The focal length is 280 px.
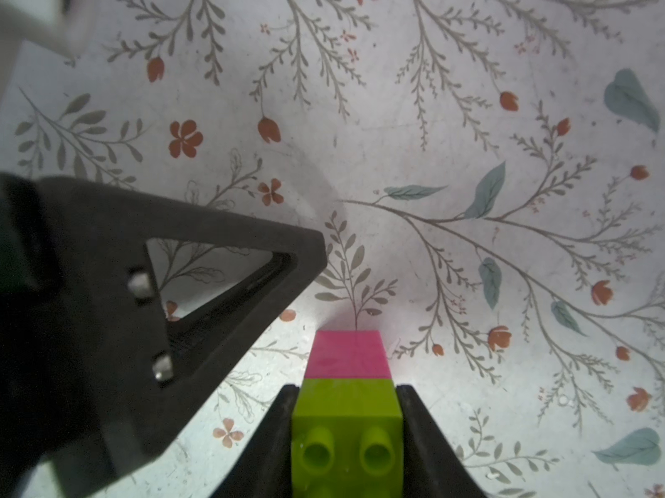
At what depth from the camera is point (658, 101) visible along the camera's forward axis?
0.120 m

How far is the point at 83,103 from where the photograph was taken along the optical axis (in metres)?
0.134

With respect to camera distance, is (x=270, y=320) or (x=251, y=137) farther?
(x=251, y=137)

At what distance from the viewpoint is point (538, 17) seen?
4.69 inches

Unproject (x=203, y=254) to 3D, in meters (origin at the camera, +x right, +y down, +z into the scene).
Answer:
(-0.061, 0.002, 0.138)

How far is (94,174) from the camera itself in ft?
0.450

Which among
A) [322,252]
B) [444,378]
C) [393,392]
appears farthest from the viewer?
[444,378]

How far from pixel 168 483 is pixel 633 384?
9.52 inches

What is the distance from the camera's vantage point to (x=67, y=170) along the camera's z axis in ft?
0.451

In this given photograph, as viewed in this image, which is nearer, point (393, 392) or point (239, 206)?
point (393, 392)

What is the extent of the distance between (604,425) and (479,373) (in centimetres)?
7.0

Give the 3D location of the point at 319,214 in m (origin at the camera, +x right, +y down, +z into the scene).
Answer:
(-0.006, -0.016, 0.133)

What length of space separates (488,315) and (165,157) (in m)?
0.170

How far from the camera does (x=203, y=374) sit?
0.080 metres

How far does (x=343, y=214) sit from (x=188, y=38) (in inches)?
4.02

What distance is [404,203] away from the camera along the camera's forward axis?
0.428 feet

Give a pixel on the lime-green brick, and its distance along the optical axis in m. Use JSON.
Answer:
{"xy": [346, 413], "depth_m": 0.078}

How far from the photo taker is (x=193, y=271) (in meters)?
0.139
